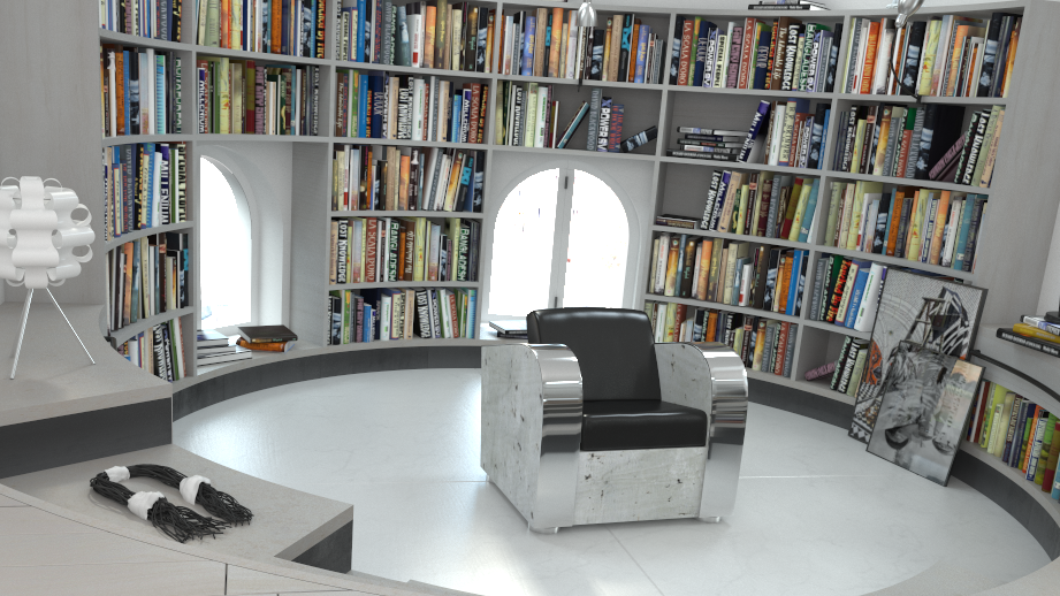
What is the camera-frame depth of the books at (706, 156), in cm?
569.4
